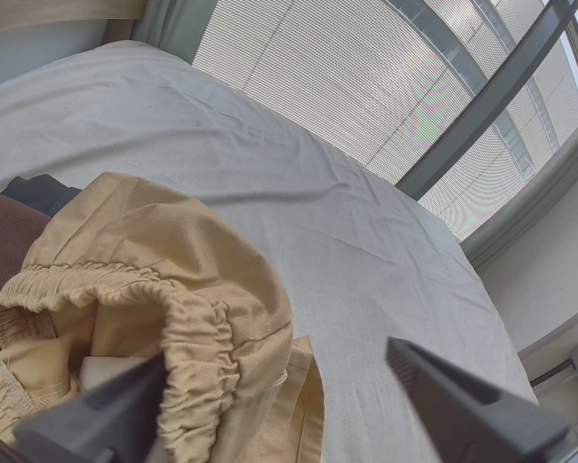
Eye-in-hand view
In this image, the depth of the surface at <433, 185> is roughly 127.2 centimetres.
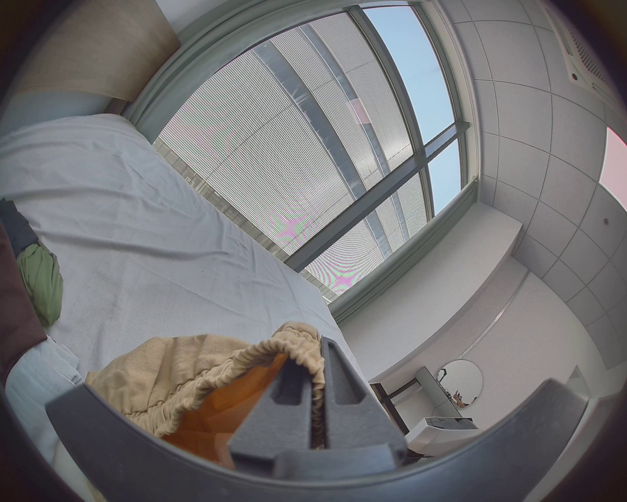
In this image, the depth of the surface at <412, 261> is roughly 188.5 centimetres.
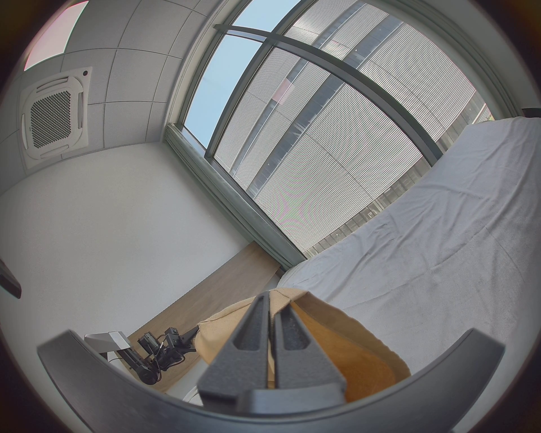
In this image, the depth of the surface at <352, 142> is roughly 93.3 centimetres.
